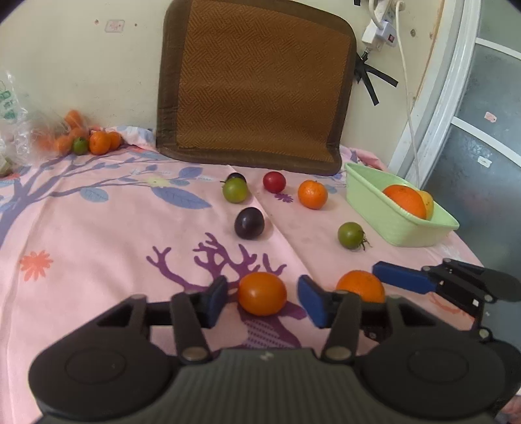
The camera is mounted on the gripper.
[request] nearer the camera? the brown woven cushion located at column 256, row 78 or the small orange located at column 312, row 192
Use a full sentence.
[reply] Between the brown woven cushion located at column 256, row 78 and the small orange located at column 312, row 192, the one more in the foreground is the small orange.
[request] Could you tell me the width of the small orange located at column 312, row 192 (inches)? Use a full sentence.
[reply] The estimated width of the small orange located at column 312, row 192 is 1.5 inches.
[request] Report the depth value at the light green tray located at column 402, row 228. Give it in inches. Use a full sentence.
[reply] The z-distance from the camera to the light green tray located at column 402, row 228 is 10.2 inches.
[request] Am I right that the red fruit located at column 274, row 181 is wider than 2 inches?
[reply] No
